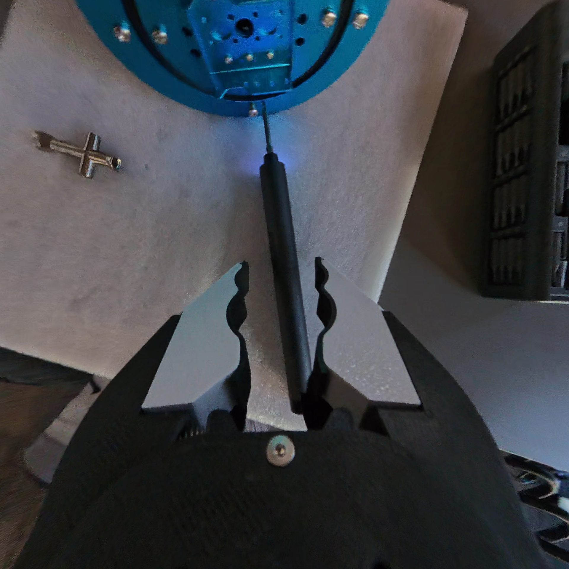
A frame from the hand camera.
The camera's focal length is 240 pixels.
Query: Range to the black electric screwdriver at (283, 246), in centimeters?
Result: 14.3 cm.
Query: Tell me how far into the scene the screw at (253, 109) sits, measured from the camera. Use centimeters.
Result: 14.8 cm.
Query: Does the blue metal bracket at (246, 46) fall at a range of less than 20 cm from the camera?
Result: Yes.
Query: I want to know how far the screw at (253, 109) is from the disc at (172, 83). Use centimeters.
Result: 4.5 cm.
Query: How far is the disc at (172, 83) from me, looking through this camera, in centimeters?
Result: 12.4 cm.
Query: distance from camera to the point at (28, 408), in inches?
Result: 31.9 in.
